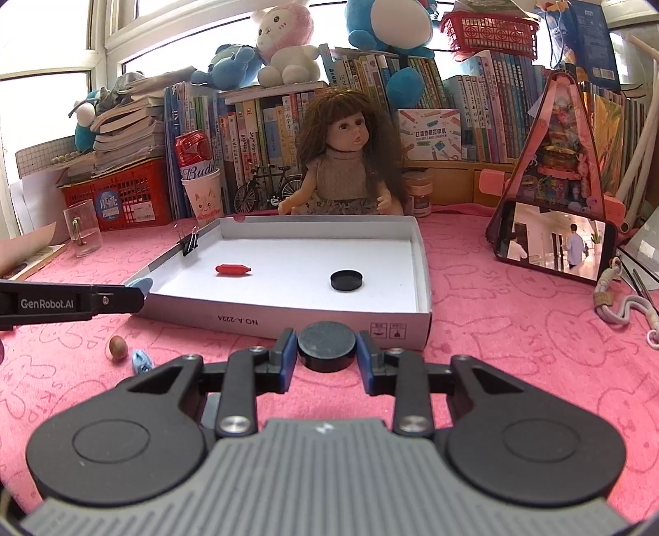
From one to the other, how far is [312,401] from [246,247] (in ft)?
0.948

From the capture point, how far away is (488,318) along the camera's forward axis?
0.814 ft

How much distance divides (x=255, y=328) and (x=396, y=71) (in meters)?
0.542

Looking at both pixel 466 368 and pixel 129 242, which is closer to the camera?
pixel 466 368

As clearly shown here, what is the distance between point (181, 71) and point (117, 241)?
39.9 cm

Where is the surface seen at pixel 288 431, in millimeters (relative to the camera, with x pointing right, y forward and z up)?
(-7, 54, -34)

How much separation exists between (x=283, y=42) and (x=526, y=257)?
2.046 feet

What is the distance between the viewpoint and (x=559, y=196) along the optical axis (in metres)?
0.311

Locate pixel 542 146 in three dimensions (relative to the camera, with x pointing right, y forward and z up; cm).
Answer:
(27.1, 29.2, 14.5)

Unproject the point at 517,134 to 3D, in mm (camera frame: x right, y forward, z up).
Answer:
(392, 496, 260)

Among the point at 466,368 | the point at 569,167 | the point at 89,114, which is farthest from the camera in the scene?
the point at 89,114

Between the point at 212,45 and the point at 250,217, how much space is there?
0.608 m

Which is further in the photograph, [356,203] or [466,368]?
[356,203]

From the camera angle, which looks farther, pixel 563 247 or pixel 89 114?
pixel 89 114

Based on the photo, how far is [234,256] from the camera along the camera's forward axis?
40.7 centimetres

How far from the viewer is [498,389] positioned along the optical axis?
0.230ft

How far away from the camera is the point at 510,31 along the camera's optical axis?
15.92 inches

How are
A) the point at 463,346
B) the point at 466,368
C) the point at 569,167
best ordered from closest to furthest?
1. the point at 466,368
2. the point at 463,346
3. the point at 569,167

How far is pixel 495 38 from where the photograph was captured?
42.5 centimetres

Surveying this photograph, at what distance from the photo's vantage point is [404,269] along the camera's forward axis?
13.46 inches

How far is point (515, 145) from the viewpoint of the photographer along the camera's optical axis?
506mm

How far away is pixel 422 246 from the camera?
12.44 inches

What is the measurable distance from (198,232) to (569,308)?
18.82 inches
